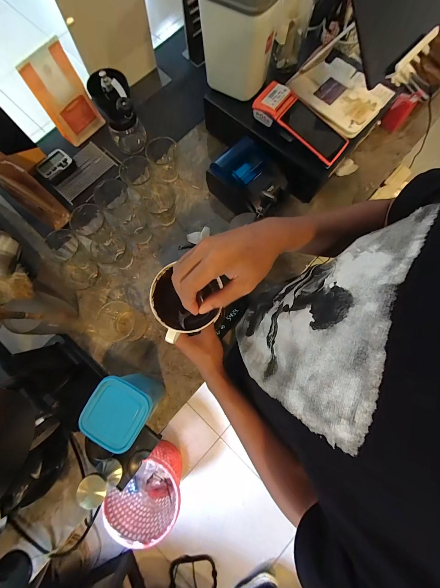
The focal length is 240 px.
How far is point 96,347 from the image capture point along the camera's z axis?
0.57 m

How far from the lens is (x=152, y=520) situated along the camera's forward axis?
1109 millimetres

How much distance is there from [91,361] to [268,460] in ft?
1.41

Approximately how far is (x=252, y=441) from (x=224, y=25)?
74.0cm

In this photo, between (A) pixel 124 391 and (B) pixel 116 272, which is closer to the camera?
(A) pixel 124 391

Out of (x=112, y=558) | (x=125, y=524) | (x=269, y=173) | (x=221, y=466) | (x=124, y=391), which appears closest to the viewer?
(x=124, y=391)

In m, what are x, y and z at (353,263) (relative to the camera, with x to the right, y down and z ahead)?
(0.127, -0.029, 0.227)

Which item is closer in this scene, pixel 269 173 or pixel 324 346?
pixel 324 346

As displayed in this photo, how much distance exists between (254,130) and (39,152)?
0.55 metres

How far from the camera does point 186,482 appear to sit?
5.051 feet

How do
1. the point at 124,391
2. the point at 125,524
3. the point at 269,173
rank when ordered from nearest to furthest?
the point at 124,391
the point at 269,173
the point at 125,524

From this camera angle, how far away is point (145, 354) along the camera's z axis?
0.57 m

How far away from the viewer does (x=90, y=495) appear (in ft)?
1.42

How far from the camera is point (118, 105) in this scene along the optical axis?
0.46m

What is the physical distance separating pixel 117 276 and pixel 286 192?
47.1 cm

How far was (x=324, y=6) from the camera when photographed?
1.965 ft

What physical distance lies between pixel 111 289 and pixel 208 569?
1.60m

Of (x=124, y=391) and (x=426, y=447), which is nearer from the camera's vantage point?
(x=426, y=447)

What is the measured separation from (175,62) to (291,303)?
2.820 ft

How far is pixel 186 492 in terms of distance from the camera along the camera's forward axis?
4.905ft

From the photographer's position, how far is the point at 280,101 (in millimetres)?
520

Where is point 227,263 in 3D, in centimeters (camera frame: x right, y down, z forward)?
(0.8, -3.1, 24.8)

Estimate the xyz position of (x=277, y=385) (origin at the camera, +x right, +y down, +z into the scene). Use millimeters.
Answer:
(57, 90, 237)
